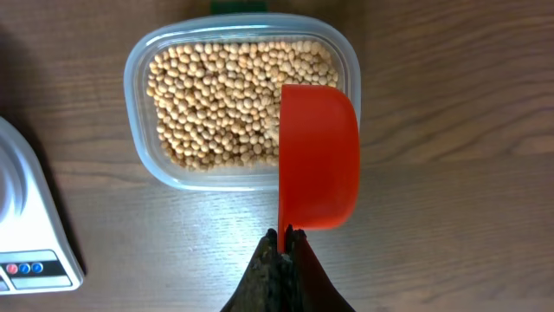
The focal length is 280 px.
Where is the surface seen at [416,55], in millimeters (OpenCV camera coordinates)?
(126, -88, 247)

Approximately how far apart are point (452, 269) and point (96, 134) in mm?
406

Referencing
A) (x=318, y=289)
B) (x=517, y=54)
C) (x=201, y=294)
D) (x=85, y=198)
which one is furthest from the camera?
(x=201, y=294)

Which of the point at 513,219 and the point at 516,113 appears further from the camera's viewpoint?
the point at 513,219

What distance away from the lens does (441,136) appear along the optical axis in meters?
0.269

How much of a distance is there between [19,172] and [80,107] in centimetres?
8.1

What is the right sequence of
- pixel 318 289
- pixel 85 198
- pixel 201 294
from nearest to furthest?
pixel 318 289, pixel 85 198, pixel 201 294

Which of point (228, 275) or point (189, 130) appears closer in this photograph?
point (189, 130)

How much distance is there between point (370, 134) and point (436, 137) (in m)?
0.064

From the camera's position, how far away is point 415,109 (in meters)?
0.261

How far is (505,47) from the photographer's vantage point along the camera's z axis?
0.244m

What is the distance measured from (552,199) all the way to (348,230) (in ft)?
0.693

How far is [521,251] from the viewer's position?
30.7cm

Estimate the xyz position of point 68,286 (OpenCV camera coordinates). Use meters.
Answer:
(-0.229, 0.147, 0.310)

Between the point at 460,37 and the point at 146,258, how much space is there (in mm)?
384

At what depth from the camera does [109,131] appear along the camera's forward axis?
271mm

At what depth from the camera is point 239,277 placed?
322mm

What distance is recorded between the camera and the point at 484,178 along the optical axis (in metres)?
0.282

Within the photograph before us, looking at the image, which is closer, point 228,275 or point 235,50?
point 235,50

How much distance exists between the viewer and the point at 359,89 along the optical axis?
0.616 ft

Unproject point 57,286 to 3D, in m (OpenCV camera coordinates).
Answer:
(-0.242, 0.147, 0.310)

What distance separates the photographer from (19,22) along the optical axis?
9.55 inches

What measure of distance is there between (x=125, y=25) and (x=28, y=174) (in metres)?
0.168
